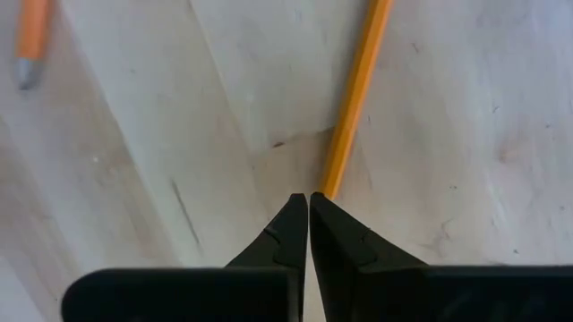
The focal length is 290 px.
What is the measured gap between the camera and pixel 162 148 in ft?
0.387

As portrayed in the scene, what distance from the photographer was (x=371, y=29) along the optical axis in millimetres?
106

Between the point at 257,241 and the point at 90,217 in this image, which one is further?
the point at 90,217

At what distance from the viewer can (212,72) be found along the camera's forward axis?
112 mm

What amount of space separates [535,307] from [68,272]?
16.3 centimetres

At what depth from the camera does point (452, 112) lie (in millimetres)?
112

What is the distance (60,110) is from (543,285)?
151mm

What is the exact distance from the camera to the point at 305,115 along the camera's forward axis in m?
0.114

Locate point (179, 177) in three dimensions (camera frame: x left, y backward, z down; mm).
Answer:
(44, -120, 7)

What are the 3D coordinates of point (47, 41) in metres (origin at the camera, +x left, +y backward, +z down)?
(0.091, -0.111, -0.046)

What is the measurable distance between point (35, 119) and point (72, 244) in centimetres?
5.5

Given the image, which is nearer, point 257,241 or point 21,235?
point 257,241

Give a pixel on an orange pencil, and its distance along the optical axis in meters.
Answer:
(353,98), 0.110 meters

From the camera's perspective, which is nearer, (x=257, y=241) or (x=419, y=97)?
(x=257, y=241)

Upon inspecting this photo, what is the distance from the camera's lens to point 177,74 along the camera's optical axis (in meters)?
0.112

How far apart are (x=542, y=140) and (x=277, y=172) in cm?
10.5

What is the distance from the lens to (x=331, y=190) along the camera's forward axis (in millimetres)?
118

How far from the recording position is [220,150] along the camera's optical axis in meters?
0.118
